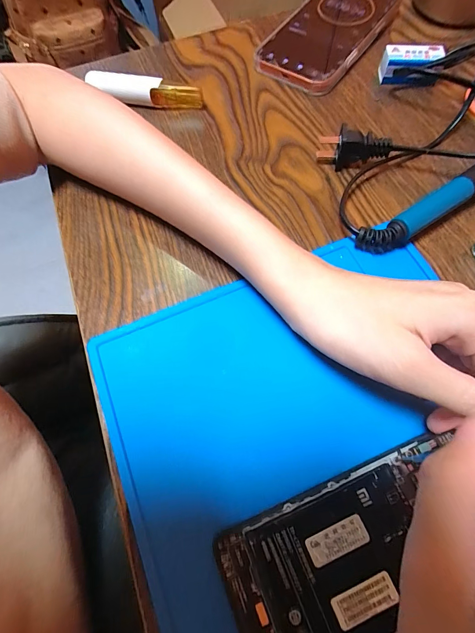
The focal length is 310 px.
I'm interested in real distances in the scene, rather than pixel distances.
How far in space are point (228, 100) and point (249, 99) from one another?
2.1 centimetres

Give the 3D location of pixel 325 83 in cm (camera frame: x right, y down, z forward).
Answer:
(7.8, -20.8, 27.9)

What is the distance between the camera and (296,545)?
0.156 m

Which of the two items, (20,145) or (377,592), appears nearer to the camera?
(377,592)

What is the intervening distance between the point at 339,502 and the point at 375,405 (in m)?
0.055

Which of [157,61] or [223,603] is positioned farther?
[157,61]

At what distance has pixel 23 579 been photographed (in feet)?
0.722

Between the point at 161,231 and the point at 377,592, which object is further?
the point at 161,231

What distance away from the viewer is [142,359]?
0.203m

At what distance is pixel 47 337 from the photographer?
0.414 m

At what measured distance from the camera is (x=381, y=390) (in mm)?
180

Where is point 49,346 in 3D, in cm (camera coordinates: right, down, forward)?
(-24.8, 3.9, 41.5)

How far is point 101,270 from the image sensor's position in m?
0.225

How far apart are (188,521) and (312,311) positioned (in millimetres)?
127

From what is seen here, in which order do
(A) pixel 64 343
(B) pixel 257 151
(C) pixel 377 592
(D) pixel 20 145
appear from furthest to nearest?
1. (A) pixel 64 343
2. (B) pixel 257 151
3. (D) pixel 20 145
4. (C) pixel 377 592

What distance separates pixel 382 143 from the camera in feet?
0.756

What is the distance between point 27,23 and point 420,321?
95.8 cm

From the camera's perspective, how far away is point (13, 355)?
398 millimetres

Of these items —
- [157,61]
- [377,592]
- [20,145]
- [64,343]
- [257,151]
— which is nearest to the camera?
[377,592]

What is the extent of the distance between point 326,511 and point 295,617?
0.152ft

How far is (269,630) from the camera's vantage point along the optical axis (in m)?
0.143

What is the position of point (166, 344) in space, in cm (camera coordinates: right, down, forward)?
(-4.6, 1.9, 20.6)

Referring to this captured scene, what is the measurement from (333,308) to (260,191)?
13.5cm
